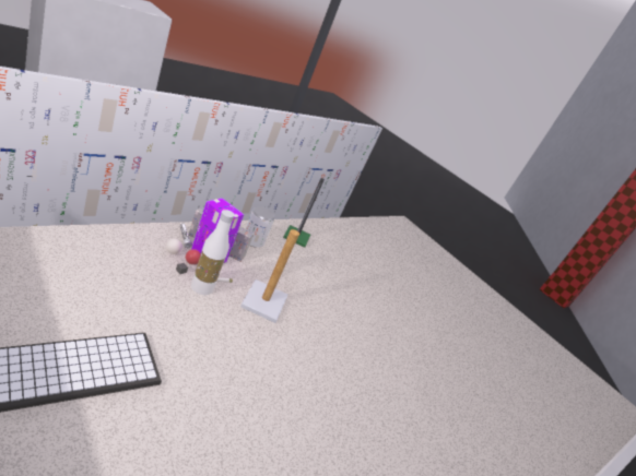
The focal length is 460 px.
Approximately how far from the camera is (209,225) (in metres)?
1.230

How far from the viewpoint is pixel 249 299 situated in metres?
1.195

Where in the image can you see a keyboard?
(39, 375)

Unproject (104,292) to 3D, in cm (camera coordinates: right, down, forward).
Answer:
(-49.2, 12.5, 103.3)

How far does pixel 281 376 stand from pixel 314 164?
1.233 m

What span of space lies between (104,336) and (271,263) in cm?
57.7

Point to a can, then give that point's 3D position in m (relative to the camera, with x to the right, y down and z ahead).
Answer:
(260, 225), at (-0.176, -0.038, 1.392)

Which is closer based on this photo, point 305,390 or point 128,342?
point 128,342

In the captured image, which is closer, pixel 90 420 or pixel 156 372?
pixel 90 420

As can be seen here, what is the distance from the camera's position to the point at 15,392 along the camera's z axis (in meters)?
0.750

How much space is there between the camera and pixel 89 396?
81.3 centimetres

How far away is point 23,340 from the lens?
851mm

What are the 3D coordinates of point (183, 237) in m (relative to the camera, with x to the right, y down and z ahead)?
(-0.392, -0.001, 1.314)

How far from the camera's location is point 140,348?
93.0 cm

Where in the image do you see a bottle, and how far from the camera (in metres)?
(212, 257), 1.102 metres

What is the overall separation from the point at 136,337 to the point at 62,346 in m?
0.139

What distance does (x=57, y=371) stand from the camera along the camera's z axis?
0.814 m

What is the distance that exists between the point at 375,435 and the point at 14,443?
0.681 meters

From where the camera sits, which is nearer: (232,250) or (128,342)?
(128,342)

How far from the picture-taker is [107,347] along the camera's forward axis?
2.950ft
